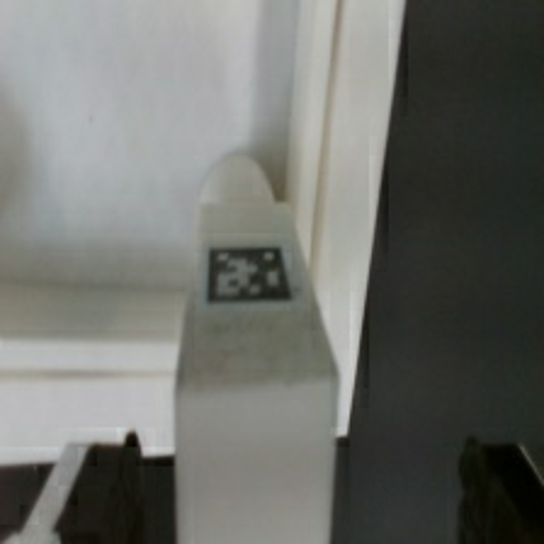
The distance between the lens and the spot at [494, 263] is 19.0 centimeters.
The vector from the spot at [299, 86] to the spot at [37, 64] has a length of 9.4 centimeters.
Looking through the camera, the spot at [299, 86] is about 14.1 centimeters away.
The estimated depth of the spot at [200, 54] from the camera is 14.4 centimeters.
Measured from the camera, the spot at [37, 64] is 13.7 centimeters away.
